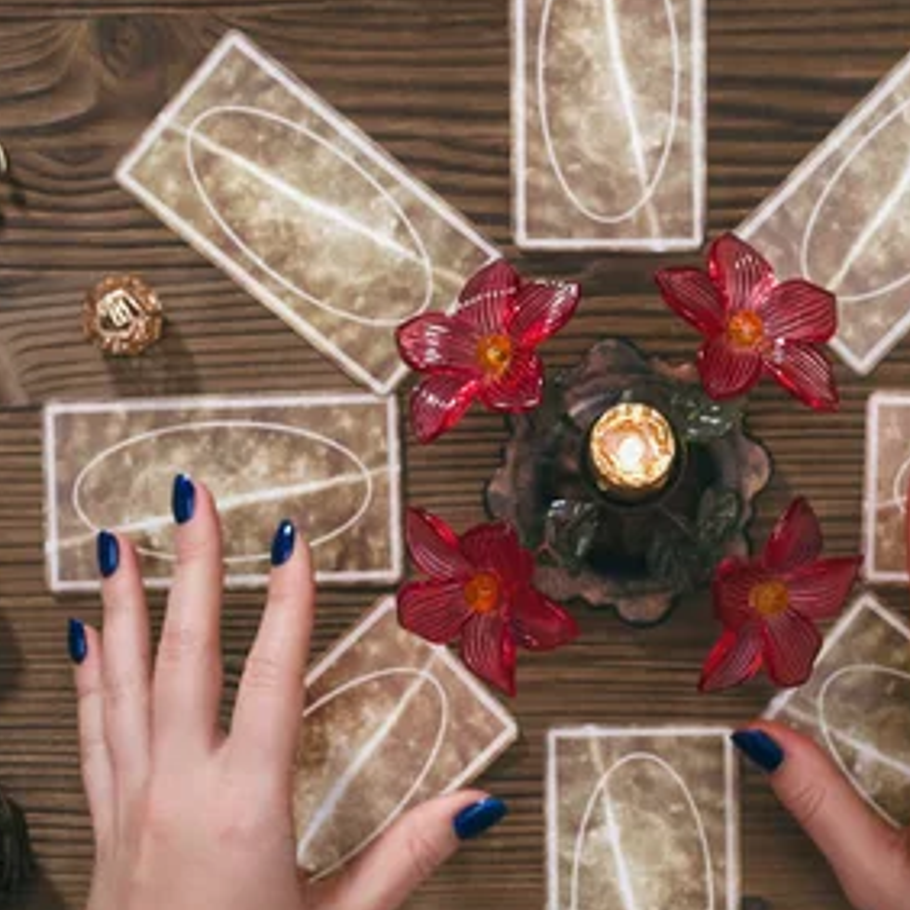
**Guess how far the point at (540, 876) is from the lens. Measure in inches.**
26.0 in

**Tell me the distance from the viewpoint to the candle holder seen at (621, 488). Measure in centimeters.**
56.6 cm

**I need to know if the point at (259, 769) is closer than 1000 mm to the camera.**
yes

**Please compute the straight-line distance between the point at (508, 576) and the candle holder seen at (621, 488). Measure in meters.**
0.049 m

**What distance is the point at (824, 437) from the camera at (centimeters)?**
66.0 cm

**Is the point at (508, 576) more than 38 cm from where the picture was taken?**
yes

